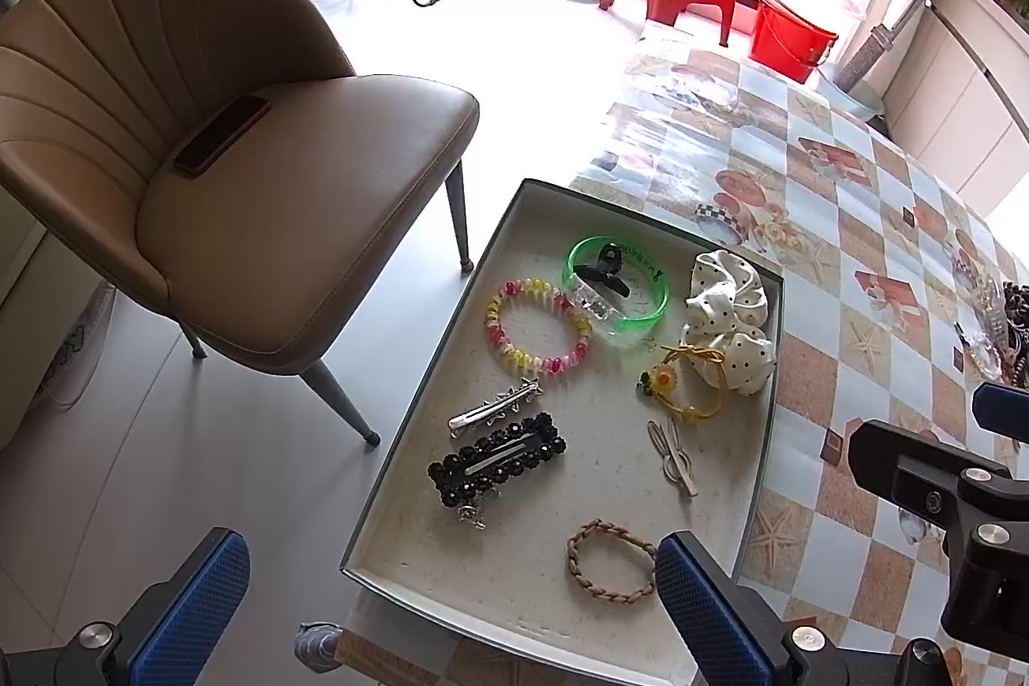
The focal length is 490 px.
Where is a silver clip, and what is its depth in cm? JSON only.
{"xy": [507, 403], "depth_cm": 29.5}
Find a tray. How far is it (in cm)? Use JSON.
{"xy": [499, 585], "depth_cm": 26.6}
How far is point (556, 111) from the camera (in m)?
1.184
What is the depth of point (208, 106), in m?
0.635
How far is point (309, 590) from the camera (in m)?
0.818
